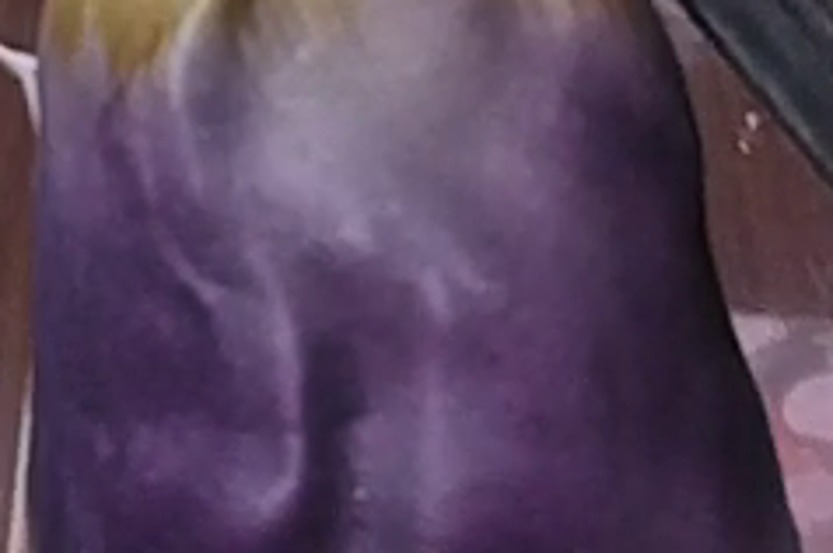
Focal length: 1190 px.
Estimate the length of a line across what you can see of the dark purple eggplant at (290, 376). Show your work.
True size ≈ 4.8 cm
Edges: (37, 436), (715, 276)
Apparent size = √((715 − 37)² + (436 − 276)²) = 697 px
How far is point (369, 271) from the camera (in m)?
0.07
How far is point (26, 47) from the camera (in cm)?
39.5
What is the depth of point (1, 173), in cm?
36.9
